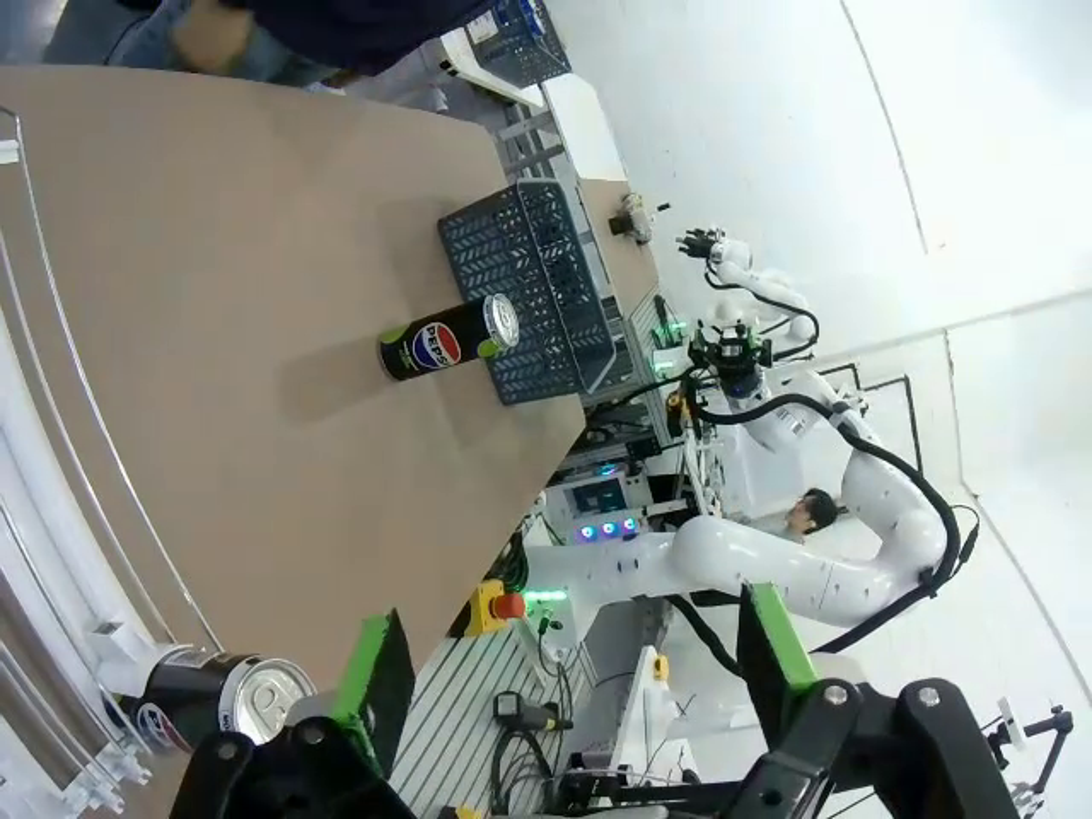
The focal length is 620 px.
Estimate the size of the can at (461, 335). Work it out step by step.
Physical size ≈ 14.7 cm
Opposite edges: (383, 361), (516, 317)
Size in pixels = sqrt((516 - 383)^2 + (361 - 317)^2) = 140 px
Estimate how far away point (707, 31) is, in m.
3.79
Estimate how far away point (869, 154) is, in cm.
373.4
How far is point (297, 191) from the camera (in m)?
0.53
